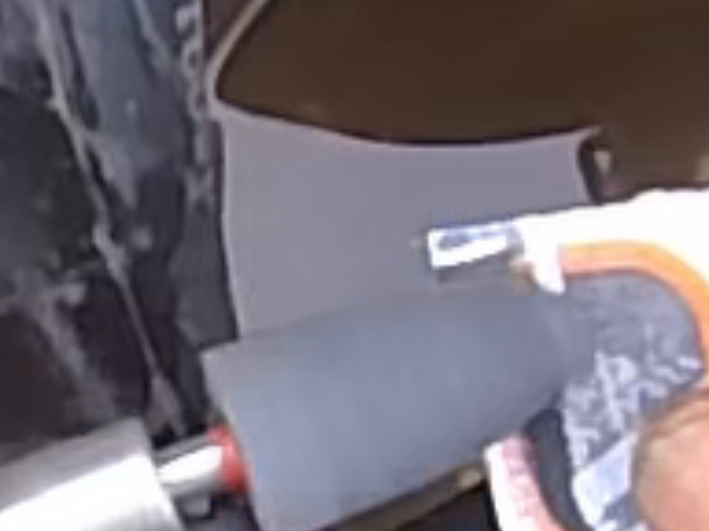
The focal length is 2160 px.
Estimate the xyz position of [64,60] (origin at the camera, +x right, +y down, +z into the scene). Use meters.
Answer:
(-0.035, -0.025, 0.262)

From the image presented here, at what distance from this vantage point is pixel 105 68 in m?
0.27

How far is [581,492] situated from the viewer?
21.7 cm

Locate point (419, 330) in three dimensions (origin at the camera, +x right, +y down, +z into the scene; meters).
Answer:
(0.006, 0.006, 0.203)

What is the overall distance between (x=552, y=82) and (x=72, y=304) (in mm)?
273

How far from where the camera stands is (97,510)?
19.9cm

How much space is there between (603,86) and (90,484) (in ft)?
1.10

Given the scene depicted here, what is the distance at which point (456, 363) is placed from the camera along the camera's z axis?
7.92 inches

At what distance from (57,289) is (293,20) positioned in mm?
269

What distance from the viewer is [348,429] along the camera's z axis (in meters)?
0.20

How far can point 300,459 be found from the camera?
199 mm

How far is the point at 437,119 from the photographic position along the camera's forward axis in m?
0.51

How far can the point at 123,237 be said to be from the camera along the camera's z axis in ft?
0.88

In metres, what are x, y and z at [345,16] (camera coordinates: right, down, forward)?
(-0.003, -0.060, 0.526)

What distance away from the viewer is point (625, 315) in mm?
212
